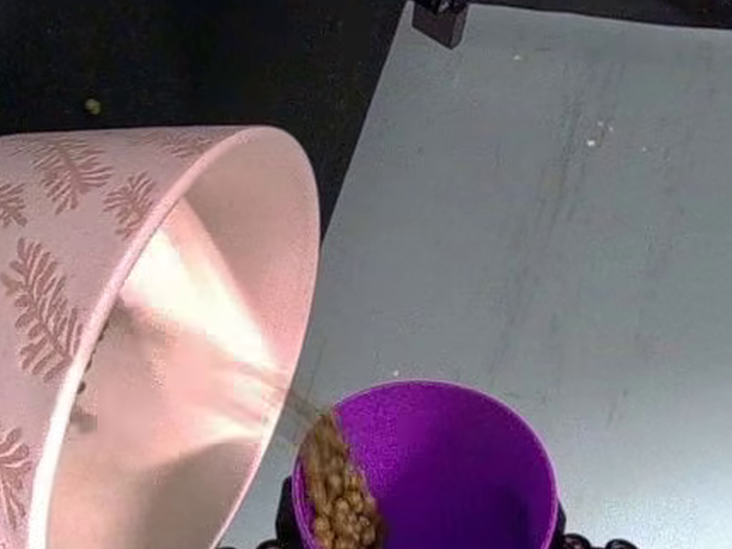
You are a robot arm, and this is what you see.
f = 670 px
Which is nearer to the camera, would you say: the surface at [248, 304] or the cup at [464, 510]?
cup at [464, 510]
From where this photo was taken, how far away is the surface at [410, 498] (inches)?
6.7
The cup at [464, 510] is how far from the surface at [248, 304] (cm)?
10.4
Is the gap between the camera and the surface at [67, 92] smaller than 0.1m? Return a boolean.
False
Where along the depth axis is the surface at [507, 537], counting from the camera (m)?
0.161
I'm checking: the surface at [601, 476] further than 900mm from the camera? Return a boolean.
False
